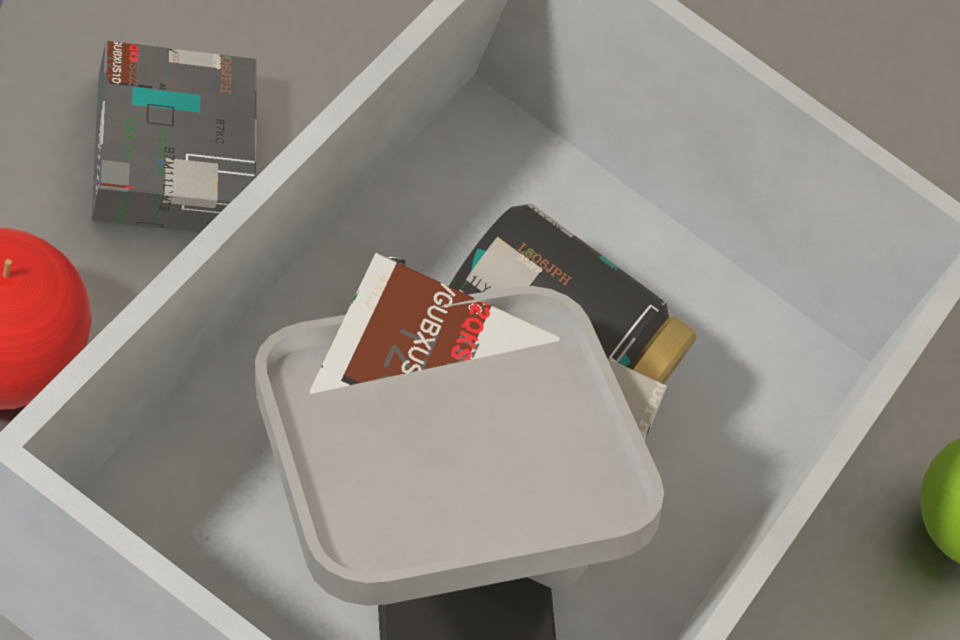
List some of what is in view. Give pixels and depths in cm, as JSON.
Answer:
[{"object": "tray", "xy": [459, 460], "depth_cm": 89.3}]

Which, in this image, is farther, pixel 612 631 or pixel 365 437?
pixel 612 631

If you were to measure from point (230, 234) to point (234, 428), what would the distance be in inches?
4.78

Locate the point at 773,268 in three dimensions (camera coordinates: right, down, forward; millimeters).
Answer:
(142, -25, 1104)

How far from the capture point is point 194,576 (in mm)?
958

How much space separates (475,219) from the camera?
1.090 metres

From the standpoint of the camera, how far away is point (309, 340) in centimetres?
93.0

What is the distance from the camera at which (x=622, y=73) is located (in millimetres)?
1074

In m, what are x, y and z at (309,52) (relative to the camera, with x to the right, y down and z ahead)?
(-0.084, -0.131, 1.118)

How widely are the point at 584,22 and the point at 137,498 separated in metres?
0.305

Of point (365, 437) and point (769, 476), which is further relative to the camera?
point (769, 476)

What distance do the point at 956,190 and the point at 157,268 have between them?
423 millimetres

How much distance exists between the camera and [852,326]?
1099 mm

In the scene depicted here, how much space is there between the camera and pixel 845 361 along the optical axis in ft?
3.626

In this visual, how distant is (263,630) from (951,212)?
0.354 m

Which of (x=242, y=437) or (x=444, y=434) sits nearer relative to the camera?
(x=444, y=434)

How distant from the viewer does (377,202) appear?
1.080 m

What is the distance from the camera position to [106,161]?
1.021 meters
